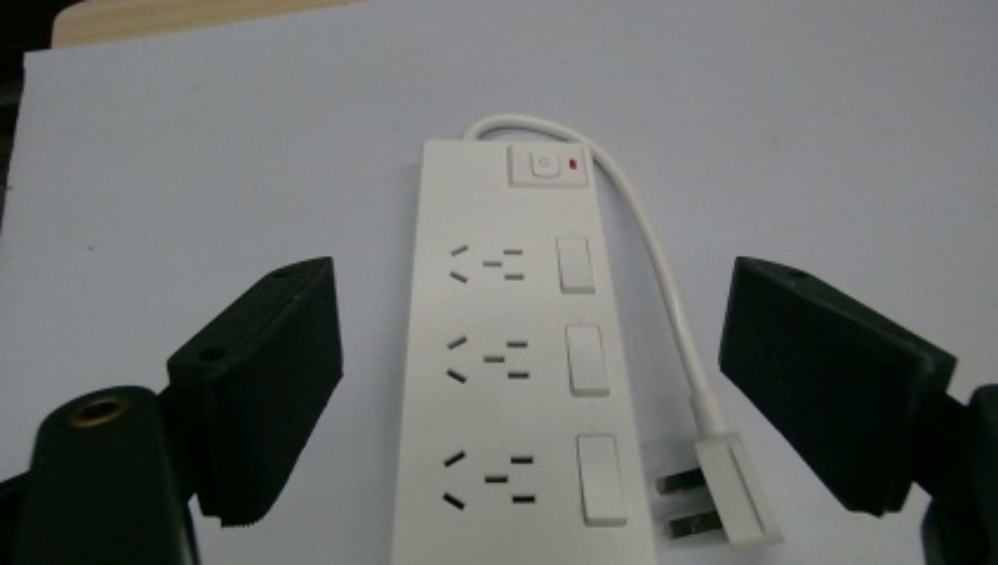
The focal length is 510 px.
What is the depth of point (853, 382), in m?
0.076
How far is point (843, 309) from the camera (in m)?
0.079
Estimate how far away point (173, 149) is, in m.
0.284
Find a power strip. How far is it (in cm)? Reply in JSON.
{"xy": [521, 493], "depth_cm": 17.2}
